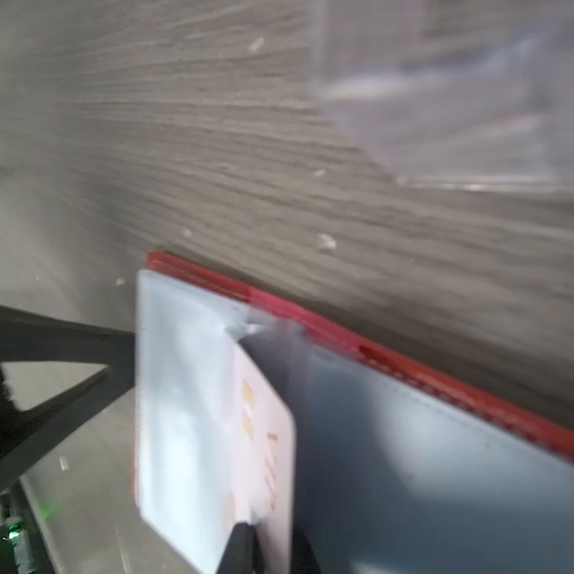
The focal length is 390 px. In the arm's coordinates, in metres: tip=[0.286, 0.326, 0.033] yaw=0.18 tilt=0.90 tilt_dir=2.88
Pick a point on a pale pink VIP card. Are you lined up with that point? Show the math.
Pale pink VIP card: at (259, 425)
Spot straight below the gripper: (303, 521)
Error right in the image: about -0.009 m
Error up in the image: about 0.024 m
Image right, in the arm's axes = (cos(yaw), sin(yaw)) = (cos(0.18), sin(0.18)) = (0.984, 0.179)
Image up, in the arm's axes = (-sin(yaw), cos(yaw)) = (-0.179, 0.984)
Move = error right * image right + error up * image up = -0.009 * (0.984, 0.179) + 0.024 * (-0.179, 0.984) = (-0.013, 0.022) m
Target = tip + move = (0.286, 0.326) + (-0.013, 0.022) = (0.273, 0.348) m
Length of the move = sqrt((-0.013)^2 + 0.022^2) = 0.026 m
Lined up (within 0.02 m)? 0.026 >= 0.02, so no
